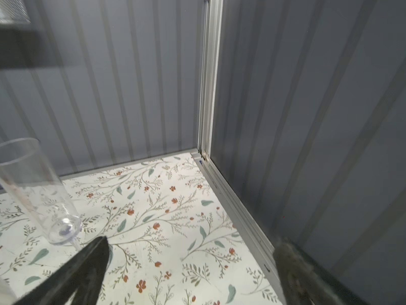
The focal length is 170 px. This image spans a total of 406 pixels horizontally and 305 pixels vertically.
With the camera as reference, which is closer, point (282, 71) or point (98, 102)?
point (282, 71)

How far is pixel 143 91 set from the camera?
47.1 centimetres

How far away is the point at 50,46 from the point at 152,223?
42.1 cm

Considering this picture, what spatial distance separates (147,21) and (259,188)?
17.95 inches

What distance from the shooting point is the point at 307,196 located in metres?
0.296

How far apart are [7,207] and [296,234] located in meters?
0.646

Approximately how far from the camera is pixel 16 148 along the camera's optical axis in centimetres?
17.4

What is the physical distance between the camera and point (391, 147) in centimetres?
19.3

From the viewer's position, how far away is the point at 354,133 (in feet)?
0.720

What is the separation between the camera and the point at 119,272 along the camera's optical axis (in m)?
0.301

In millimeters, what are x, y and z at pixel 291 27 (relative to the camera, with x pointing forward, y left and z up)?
(265, -134, 179)

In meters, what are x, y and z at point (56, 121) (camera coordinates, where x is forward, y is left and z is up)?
(0.418, 0.384, 0.077)

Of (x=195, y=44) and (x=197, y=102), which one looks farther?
(x=197, y=102)

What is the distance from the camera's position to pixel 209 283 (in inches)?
11.85

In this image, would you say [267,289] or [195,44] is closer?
[267,289]

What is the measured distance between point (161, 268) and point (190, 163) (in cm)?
29.2

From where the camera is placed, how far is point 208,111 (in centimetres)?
56.2
